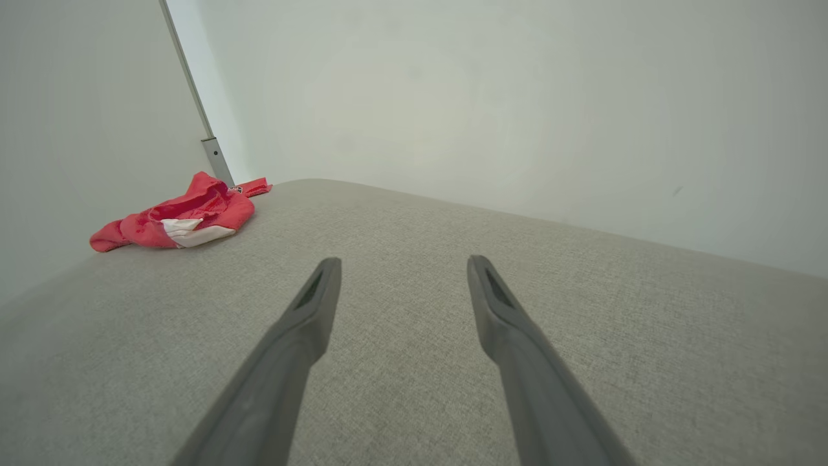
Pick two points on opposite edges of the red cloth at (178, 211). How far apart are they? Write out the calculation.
Real size ≈ 18.2 cm
Edges: (92, 236), (240, 194)
Size in the image = √((240 - 92)² + (236 - 194)²) = 154 px
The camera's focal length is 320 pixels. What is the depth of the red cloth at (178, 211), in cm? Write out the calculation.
Distance from the camera = focal length × real size / size in the image = 320 × 18.2 / 154 = 37.8 cm
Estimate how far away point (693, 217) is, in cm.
37.0
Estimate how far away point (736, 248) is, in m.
0.354
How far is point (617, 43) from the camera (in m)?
0.349
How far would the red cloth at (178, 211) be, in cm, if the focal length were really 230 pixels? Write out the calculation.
Distance from the camera = focal length × real size / size in the image = 230 × 18.2 / 154 = 27.2 cm
